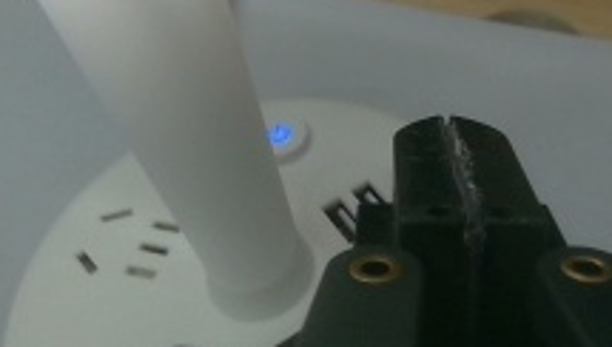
Input: What distance is the stem at <135, 38> from the camera at? Measure in cm.
Output: Estimated at 8.1 centimetres.
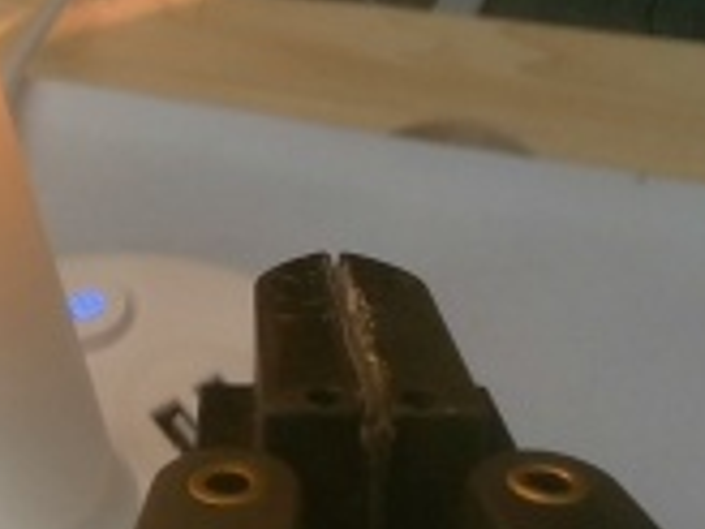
Input: What distance is pixel <698, 19> from the camera at? Measure in cm.
Output: Estimated at 161.5 centimetres.
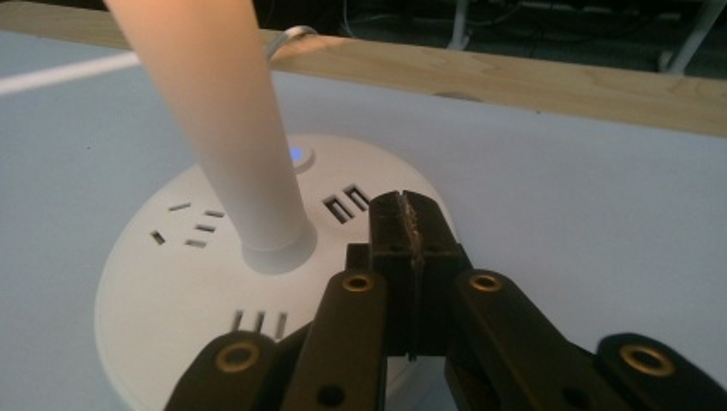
Input: What distance is the stem at <223, 129> from the camera at? Measure in cm.
Output: Estimated at 7.6 centimetres.
